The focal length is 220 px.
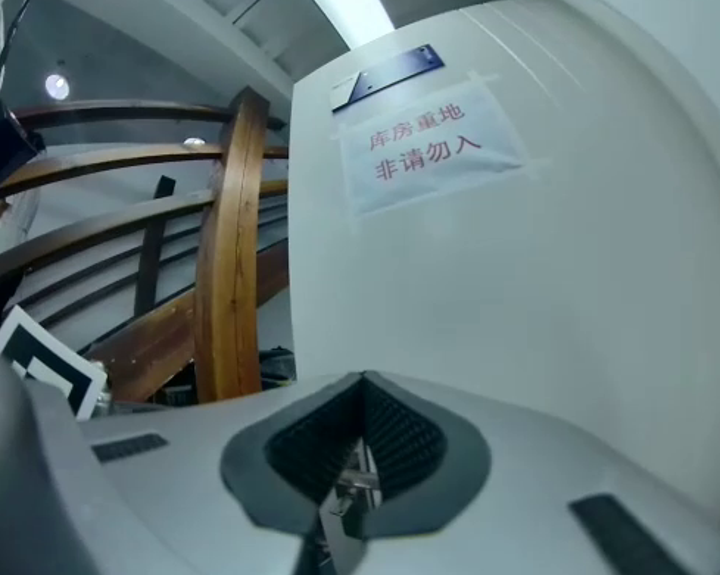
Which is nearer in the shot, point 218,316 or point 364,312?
point 364,312

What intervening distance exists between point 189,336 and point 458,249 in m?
0.743

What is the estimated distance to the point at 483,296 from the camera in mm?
265

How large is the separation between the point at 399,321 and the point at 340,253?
0.477 ft

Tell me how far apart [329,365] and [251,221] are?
0.577 metres

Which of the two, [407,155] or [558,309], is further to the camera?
[407,155]

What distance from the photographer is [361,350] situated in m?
0.330

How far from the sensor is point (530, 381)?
22.8 centimetres

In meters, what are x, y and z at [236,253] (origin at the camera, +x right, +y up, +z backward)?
(-0.379, 0.096, -0.626)

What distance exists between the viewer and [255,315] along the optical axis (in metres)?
0.654

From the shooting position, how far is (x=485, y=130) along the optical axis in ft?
0.897

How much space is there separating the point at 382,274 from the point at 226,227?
0.544 meters

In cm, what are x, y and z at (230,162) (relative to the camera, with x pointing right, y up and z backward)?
(-45.0, 41.7, -62.7)

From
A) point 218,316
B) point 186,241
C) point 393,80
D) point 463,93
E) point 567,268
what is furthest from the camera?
point 186,241

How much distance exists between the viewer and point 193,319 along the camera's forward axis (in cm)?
59.6

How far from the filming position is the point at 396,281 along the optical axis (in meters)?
0.318

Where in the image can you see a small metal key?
[358,483]

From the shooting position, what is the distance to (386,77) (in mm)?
363
